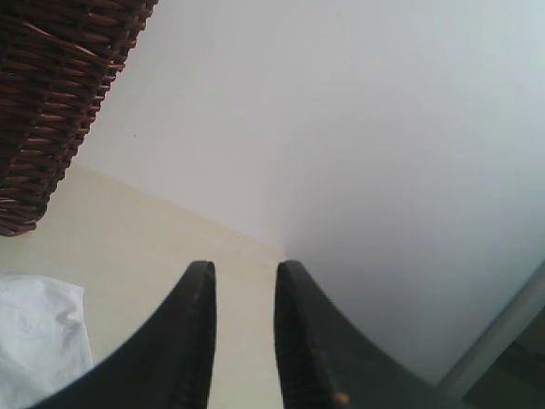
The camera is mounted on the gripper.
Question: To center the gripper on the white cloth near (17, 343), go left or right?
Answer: left

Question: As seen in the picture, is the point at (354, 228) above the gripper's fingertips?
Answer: yes

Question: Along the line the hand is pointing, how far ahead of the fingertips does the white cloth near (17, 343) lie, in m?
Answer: approx. 0.186 m

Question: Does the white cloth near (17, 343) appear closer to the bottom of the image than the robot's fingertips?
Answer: yes

